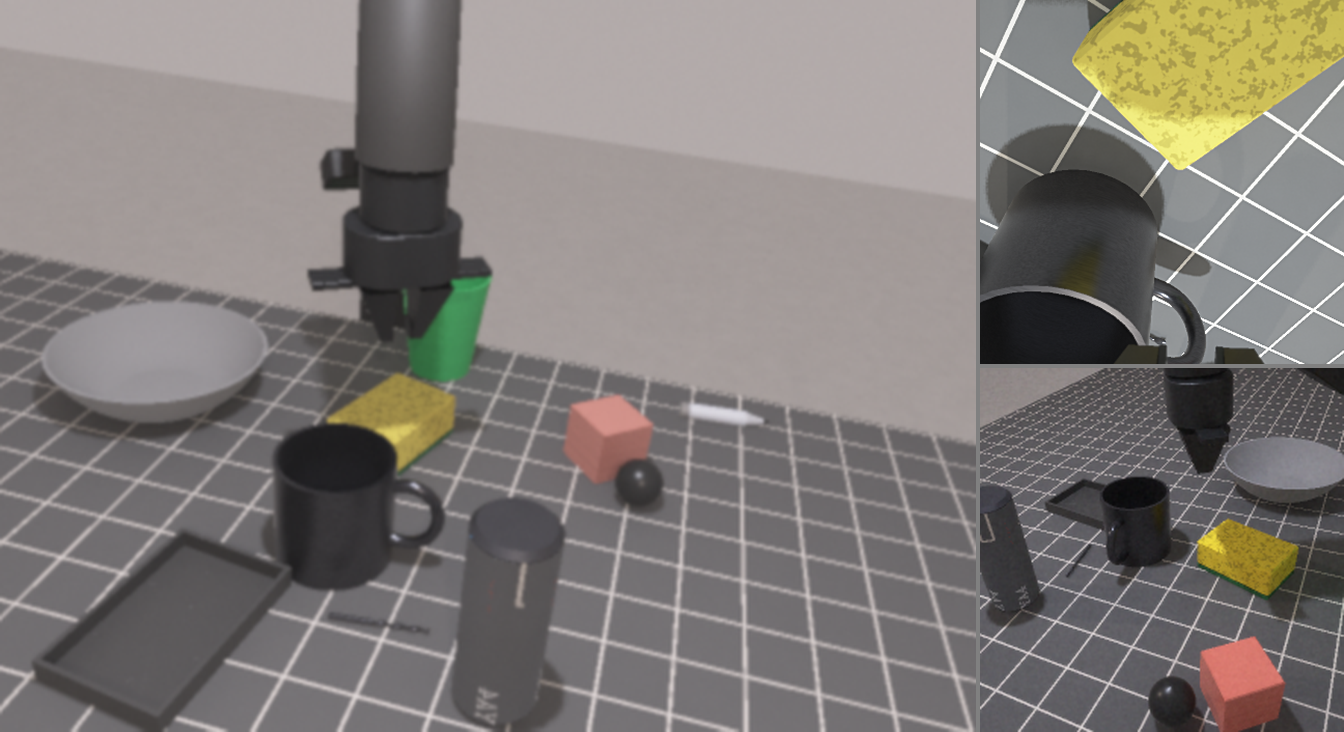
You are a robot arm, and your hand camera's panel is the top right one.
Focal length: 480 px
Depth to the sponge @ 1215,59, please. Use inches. 7 inches
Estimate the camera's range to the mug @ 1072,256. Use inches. 8 inches
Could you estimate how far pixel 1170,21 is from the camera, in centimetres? 17 centimetres
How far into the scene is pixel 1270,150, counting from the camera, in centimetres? 24 centimetres
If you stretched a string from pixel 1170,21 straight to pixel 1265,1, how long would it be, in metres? 0.03 metres
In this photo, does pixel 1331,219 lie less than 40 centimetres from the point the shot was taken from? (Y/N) Y
